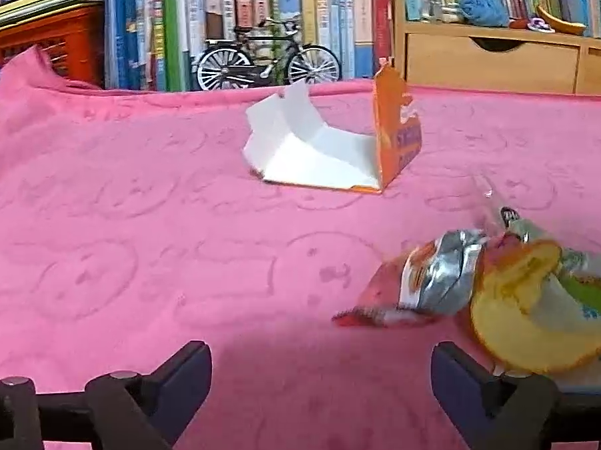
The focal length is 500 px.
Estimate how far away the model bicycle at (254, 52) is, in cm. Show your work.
Real size ≈ 16.3 cm
Opposite edges: (196, 58), (327, 46)
Size in the image = √((327 − 196)² + (58 − 46)²) = 132 px
Distance from the camera = focal length × real size ÷ size in the image = 500 × 16.3 ÷ 132 = 61.7 cm
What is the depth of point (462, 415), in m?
0.11
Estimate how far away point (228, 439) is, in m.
0.17
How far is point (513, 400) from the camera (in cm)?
8.9
